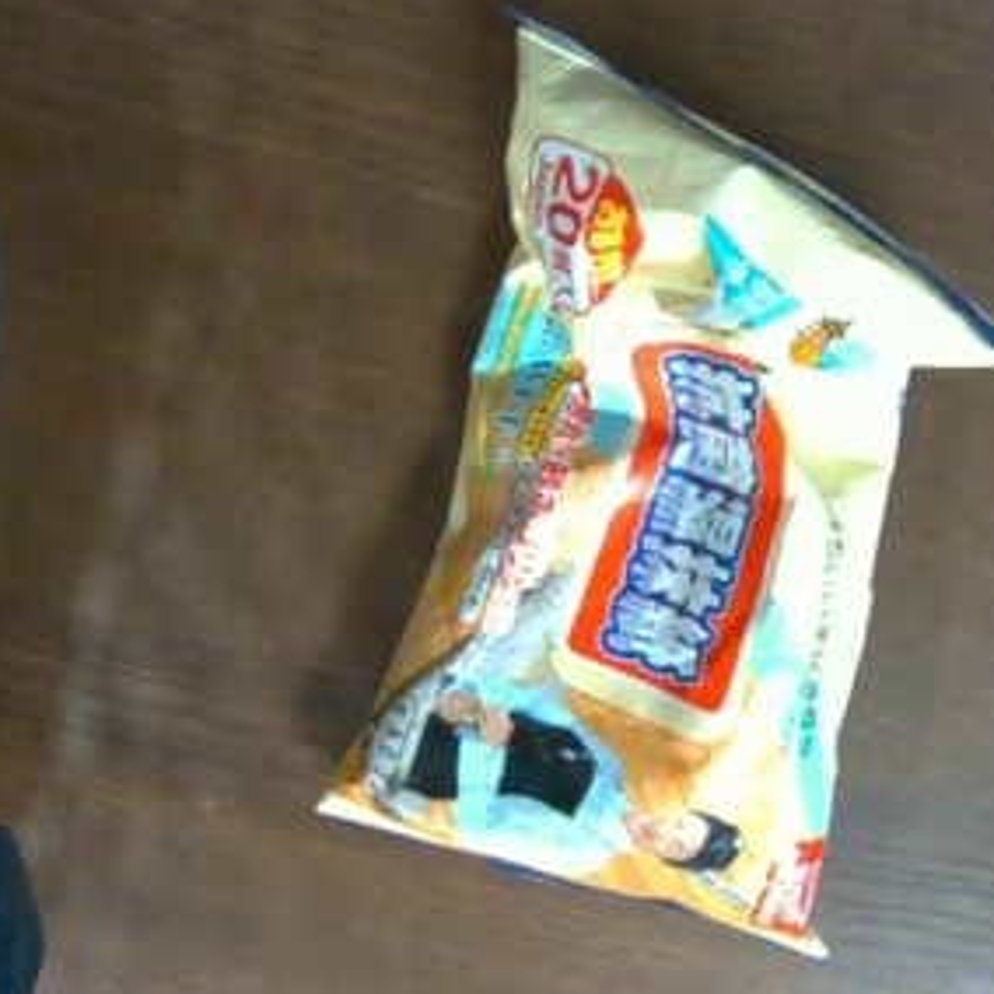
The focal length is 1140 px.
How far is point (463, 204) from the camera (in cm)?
30.3
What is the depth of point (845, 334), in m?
0.258
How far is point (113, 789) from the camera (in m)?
0.323
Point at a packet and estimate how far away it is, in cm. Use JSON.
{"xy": [593, 743], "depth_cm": 27.6}
